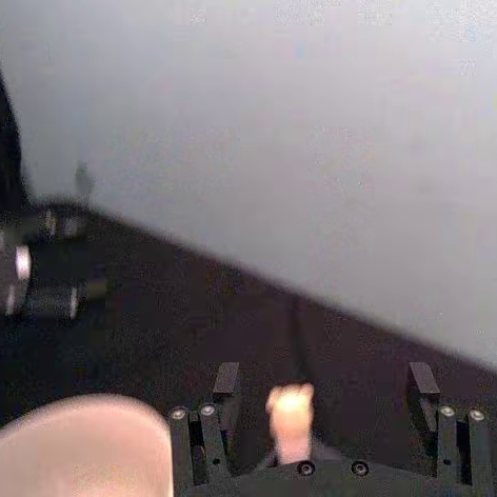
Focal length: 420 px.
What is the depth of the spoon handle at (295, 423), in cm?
20.0
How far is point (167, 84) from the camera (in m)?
0.560
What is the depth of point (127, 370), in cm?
41.5
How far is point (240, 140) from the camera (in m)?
0.527
